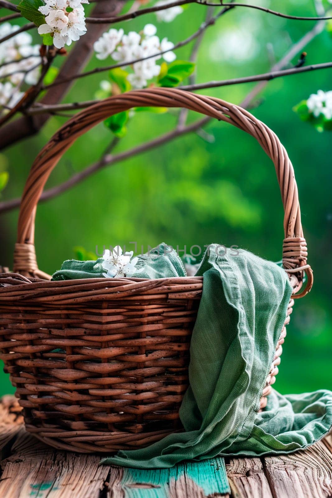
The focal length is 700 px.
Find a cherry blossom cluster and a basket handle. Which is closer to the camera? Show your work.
Cherry blossom cluster: pixel (136, 52), depth: about 110.1 cm
Basket handle: pixel (165, 100), depth: about 91.2 cm
Compare the depths: 91.2 < 110.1
Answer: basket handle
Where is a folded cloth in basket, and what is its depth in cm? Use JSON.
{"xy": [145, 264], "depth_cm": 84.8}
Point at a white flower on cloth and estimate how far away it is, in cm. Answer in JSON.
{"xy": [119, 263], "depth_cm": 81.6}
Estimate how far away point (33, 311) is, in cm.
79.4
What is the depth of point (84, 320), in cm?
77.4
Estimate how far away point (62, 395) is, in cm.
79.6
